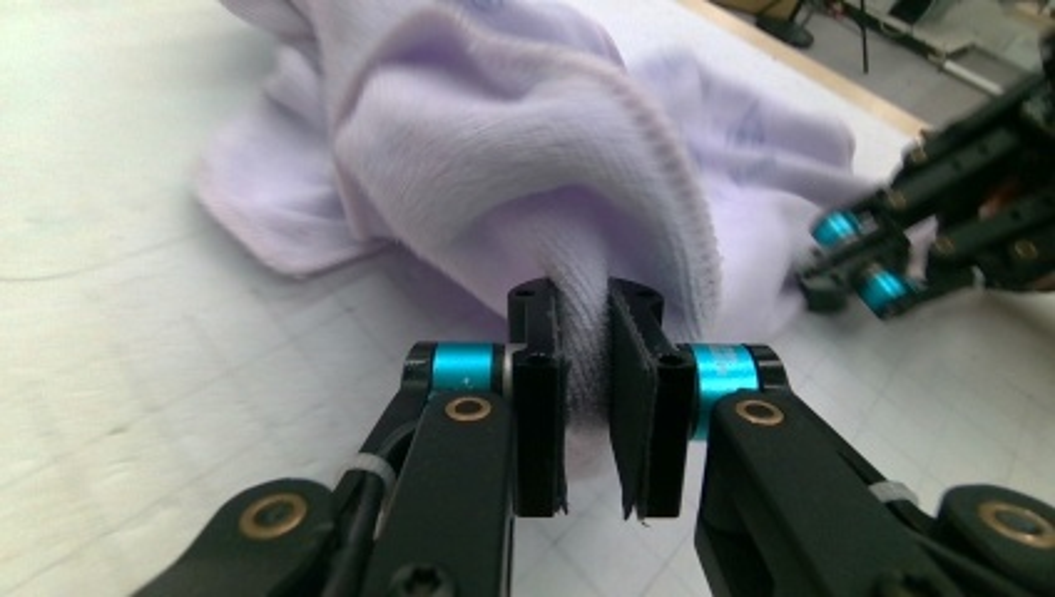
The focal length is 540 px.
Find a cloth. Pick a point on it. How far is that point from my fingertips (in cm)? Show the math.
Where the fingertips would meet: pixel (574, 334), depth ~ 11.4 cm
Cloth: pixel (456, 130), depth ~ 10.9 cm
Forward = object depth - fingertip depth = 10.9 - 11.4 = -0.5 cm
Right of the fingertips ~ -2.4 cm
Down from the fingertips ~ -4.1 cm
Total distance = sqrt(forward**2 + right**2 + down**2) = sqrt((-0.5)**2 + (-2.4)**2 + (-4.1)**2) = 4.8 cm
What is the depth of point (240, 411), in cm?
14.6
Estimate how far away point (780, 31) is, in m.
2.36
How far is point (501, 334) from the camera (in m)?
0.18
